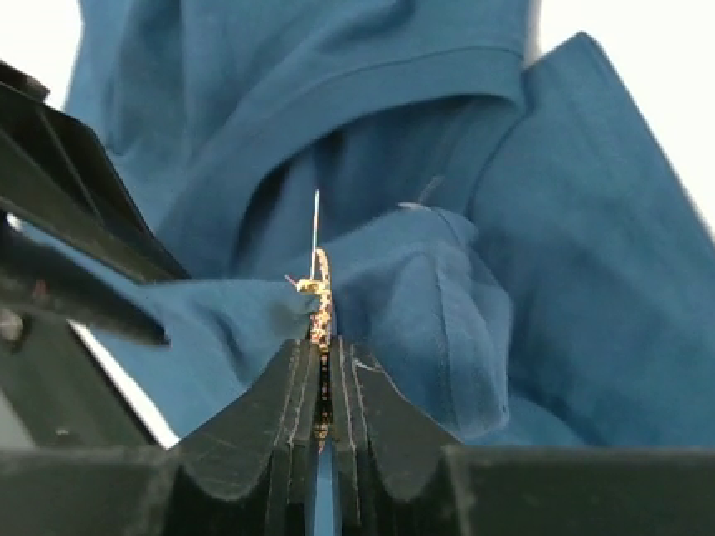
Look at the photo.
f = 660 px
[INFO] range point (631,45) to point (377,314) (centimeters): 17.3
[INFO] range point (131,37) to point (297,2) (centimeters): 8.7
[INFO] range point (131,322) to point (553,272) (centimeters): 17.6
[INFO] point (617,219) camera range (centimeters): 26.7
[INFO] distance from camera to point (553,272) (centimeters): 28.5
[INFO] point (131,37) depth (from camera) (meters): 0.312
